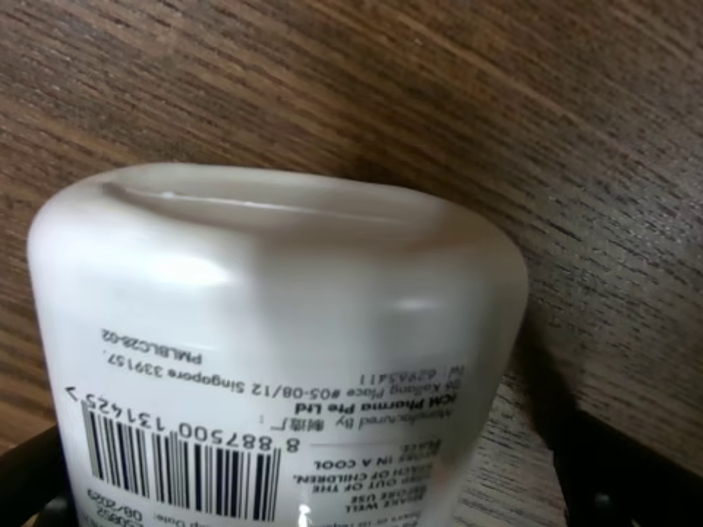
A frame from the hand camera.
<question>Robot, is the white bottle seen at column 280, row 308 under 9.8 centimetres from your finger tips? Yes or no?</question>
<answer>Yes.</answer>
